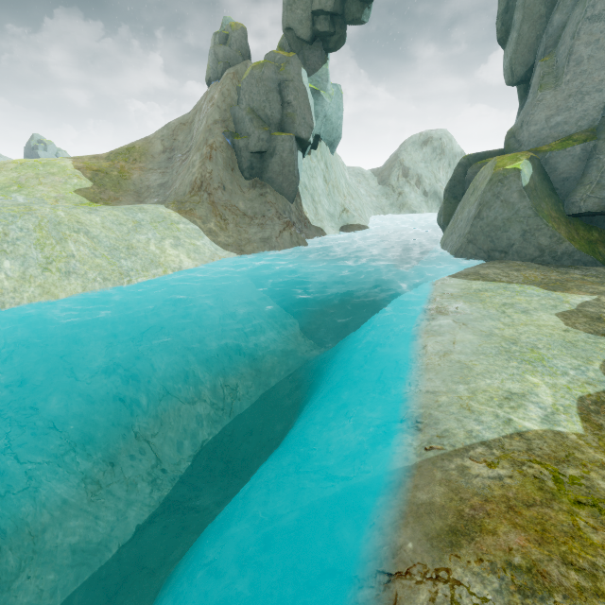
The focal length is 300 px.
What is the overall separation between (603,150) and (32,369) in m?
27.2

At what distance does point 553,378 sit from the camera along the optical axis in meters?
6.69

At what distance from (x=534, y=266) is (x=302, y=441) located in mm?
15592

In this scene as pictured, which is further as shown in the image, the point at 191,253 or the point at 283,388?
the point at 191,253

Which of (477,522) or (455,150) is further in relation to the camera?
(455,150)

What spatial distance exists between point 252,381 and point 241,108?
70.3 feet

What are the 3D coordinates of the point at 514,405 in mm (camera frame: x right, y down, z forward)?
(4097, 1980, 5840)

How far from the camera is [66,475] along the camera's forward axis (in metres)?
9.53

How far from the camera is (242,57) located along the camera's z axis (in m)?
28.2

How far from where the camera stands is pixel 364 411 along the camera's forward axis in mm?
7016

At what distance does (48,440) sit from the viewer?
9.66 meters

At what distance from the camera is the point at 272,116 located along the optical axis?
23641 mm

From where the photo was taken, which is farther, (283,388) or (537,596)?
(283,388)

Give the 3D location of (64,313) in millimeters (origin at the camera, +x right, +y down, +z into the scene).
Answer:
(-10223, 467, 13008)

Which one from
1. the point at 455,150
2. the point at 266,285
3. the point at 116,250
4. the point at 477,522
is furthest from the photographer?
the point at 455,150

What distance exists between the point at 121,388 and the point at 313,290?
14.7 meters

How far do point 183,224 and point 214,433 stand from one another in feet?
44.5

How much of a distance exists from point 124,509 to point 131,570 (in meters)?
1.71

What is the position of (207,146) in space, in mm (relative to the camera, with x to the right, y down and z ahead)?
(-7636, -12574, 24312)

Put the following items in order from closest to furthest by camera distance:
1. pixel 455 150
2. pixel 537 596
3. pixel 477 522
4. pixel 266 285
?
1. pixel 537 596
2. pixel 477 522
3. pixel 266 285
4. pixel 455 150

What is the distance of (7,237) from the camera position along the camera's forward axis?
1343cm

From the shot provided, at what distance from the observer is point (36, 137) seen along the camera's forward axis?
56156 mm

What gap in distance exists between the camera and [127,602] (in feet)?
26.7
